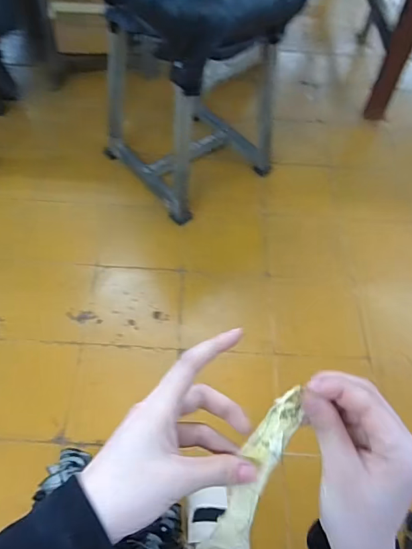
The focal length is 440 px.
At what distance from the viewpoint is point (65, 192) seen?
3.576ft

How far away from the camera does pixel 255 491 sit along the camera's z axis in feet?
0.94

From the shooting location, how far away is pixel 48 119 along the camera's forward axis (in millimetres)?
1234

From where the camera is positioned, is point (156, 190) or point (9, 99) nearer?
point (156, 190)

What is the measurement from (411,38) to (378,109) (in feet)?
0.66

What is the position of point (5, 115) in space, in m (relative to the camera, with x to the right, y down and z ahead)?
(-0.566, -0.446, 1.222)

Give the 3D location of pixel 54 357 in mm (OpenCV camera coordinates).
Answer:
(-301, 165, 851)

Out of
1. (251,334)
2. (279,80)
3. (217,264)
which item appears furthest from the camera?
(279,80)

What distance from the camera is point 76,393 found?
82.6 cm

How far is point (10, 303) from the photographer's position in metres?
0.90

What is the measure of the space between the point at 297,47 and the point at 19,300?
132.5 centimetres

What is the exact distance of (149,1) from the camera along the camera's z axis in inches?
29.80

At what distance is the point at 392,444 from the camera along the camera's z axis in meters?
0.26

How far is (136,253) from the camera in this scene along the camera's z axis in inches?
40.96

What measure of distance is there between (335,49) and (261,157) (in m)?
1.01

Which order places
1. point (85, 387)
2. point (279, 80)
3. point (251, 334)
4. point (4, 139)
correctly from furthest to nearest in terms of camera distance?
1. point (279, 80)
2. point (4, 139)
3. point (251, 334)
4. point (85, 387)

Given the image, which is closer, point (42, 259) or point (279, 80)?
point (42, 259)

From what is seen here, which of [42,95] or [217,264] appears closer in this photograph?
[217,264]

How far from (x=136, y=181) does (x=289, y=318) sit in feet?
1.76

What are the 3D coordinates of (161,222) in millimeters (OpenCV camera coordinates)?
(-113, -129, 1096)

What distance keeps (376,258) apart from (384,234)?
0.256 ft

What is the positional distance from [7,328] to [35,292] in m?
0.10

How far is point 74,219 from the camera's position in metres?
1.05
